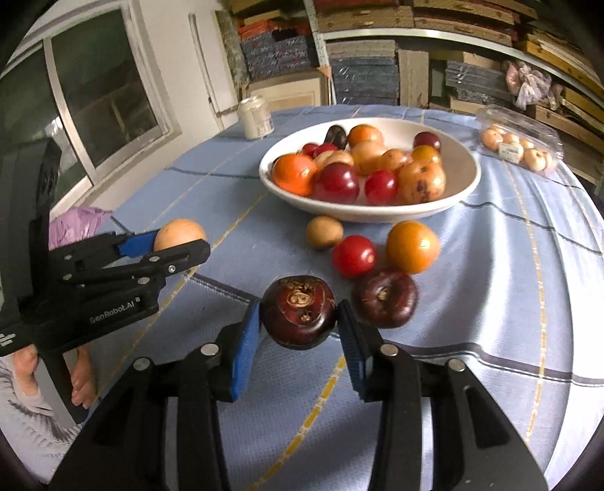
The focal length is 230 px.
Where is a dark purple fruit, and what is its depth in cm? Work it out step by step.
Pixel: (296, 306)
Edge pixels: (260, 312), (335, 312)
Apparent span = 335 − 260 = 75 px
Real span ≈ 3.6 cm
Distance from the camera = focal length × real span / apparent span = 230 × 3.6 / 75 = 11.0 cm
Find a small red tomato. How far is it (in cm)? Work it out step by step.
Pixel: (353, 256)
Edge pixels: (334, 265), (374, 245)
Apparent span = √((374 − 334)² + (265 − 245)²) = 45 px
Real span ≈ 3.0 cm
Distance from the camera = focal length × real span / apparent span = 230 × 3.0 / 45 = 15.3 cm
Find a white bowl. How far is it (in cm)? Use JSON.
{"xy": [462, 171], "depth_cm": 19.6}
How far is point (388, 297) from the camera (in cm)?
12.8
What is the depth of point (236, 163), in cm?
36.7
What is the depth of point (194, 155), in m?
0.455
